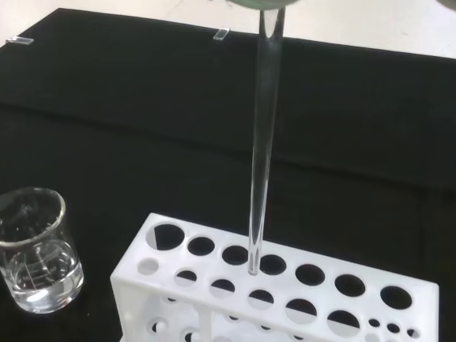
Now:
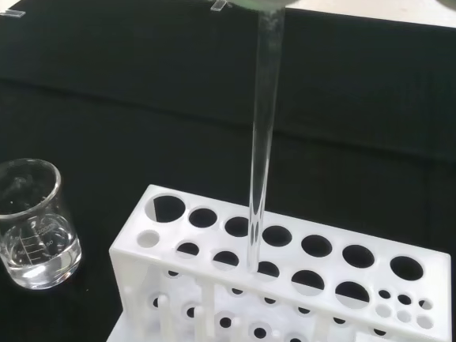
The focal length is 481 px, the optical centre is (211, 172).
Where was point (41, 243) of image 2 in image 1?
[45, 268]
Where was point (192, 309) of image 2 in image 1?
[190, 334]
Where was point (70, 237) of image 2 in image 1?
[73, 262]
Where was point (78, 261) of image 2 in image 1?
[80, 286]
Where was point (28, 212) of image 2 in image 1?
[34, 240]
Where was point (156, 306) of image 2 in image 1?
[154, 331]
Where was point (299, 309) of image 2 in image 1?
[294, 336]
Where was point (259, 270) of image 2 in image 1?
[255, 298]
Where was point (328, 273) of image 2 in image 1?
[320, 302]
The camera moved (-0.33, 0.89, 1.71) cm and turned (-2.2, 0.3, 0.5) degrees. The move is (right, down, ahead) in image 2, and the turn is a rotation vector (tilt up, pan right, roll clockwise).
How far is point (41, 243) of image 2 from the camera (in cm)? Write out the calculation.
Same point in image 1: (45, 268)
Lens distortion: small
Corrected for the turn = (45, 268) rotated by (2.2, -0.3, -0.5) degrees = (44, 251)
Parallax in y = 251 - 243 = 8 px, too small to triangulate
Depth ~ 39.4 cm
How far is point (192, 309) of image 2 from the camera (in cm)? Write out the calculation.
Same point in image 1: (190, 334)
Lens distortion: small
Corrected for the turn = (190, 334) rotated by (2.2, -0.3, -0.5) degrees = (189, 314)
Parallax in y = 314 - 309 = 5 px, too small to triangulate
Depth ~ 40.8 cm
